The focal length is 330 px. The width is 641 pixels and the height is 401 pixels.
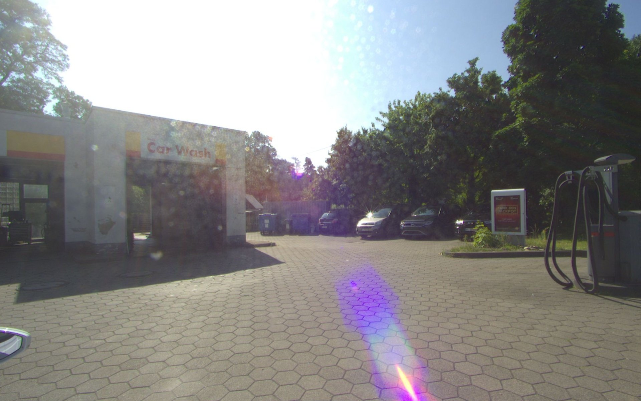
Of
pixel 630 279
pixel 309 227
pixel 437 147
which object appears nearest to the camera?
pixel 630 279

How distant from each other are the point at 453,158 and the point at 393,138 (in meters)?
7.62

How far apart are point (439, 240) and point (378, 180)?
25.2ft

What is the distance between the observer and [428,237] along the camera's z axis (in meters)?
17.3

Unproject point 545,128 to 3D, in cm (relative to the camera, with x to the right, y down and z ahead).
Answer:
(869, -290, 1270)

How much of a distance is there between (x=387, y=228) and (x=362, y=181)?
565 centimetres

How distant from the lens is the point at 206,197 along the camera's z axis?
13.9m

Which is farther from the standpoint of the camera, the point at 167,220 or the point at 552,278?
the point at 167,220

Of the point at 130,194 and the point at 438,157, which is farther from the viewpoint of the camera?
the point at 438,157

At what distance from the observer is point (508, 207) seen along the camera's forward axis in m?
10.5

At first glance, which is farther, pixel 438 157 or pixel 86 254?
pixel 438 157

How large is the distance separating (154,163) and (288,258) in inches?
273

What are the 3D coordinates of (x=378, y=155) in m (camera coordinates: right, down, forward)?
(3.88, -3.35, 22.18)

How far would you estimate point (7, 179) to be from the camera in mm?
16710

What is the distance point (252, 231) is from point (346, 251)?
15.3m

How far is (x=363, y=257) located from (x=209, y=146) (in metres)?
7.24

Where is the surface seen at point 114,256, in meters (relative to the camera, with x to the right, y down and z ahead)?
(-5.83, 1.36, 9.27)

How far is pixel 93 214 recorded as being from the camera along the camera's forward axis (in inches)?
415

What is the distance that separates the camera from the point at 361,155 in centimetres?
2235

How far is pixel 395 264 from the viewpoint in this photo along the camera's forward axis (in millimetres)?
8083

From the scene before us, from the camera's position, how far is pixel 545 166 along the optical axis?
41.8 feet

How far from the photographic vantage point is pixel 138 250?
1177cm

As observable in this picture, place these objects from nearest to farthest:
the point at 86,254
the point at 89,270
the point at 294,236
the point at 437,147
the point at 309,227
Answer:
the point at 89,270 → the point at 86,254 → the point at 437,147 → the point at 294,236 → the point at 309,227
